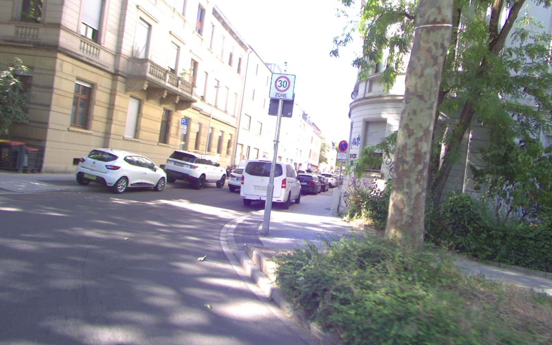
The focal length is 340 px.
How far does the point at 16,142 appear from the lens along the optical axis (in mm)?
13533

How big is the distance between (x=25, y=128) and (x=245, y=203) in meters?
9.20

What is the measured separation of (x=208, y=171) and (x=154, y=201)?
7012 mm

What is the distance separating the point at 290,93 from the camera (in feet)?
26.0

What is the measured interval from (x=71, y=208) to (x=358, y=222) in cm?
791

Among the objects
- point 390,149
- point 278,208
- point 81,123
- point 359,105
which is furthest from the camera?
point 81,123

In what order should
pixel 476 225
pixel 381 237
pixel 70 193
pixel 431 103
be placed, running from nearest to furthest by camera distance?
1. pixel 431 103
2. pixel 476 225
3. pixel 381 237
4. pixel 70 193

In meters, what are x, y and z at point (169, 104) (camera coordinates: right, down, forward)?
(-6.17, -3.79, 19.59)

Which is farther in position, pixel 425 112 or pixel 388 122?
pixel 388 122

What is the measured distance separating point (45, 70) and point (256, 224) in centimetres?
1088

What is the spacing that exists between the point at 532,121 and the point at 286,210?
28.4 ft

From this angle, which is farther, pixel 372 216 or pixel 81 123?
pixel 81 123

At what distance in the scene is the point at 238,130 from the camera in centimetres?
3394

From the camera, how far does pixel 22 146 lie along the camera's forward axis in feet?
40.6

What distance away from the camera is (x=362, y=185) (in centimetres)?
1218

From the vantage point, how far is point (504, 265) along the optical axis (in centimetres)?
699

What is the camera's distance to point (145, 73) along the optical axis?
54.1 feet

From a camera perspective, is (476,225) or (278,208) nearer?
(476,225)

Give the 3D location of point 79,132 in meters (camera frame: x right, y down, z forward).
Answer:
(-8.56, -1.66, 14.80)

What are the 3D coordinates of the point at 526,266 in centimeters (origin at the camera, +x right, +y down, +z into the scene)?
(516, 186, 684)

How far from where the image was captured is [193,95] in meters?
21.1

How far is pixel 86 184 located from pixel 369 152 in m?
10.1

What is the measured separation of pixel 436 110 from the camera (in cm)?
383
